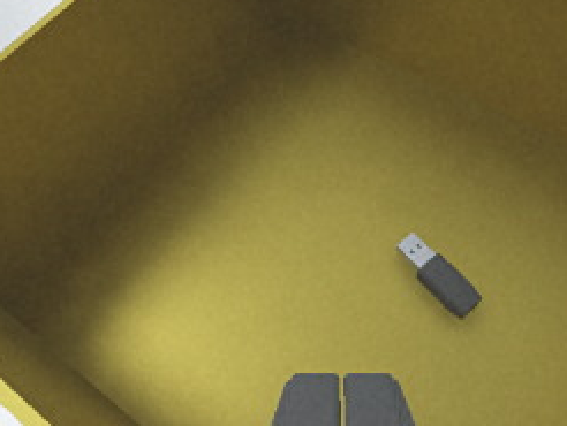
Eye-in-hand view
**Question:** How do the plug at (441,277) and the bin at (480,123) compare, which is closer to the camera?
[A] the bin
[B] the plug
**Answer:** B

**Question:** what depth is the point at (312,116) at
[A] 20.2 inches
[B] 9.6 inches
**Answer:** B

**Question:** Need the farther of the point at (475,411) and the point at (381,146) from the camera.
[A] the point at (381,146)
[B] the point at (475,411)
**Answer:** A

